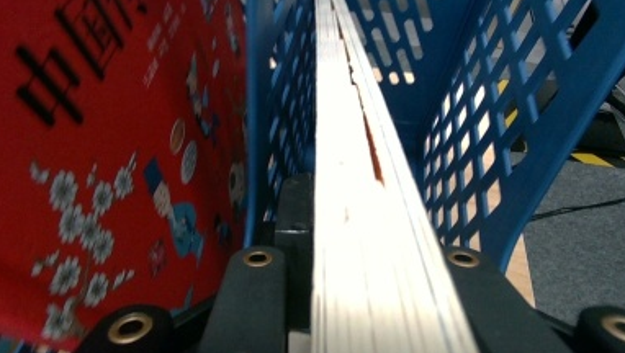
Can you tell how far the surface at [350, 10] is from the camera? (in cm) 19.9 cm
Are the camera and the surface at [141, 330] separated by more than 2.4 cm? yes
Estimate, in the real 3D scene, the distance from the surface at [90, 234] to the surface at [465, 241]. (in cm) 12.3 cm
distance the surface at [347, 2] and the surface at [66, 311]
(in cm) 18.8 cm
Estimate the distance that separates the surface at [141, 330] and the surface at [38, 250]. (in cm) 2.5 cm
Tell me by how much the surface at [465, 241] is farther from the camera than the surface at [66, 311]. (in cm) 6.6 cm
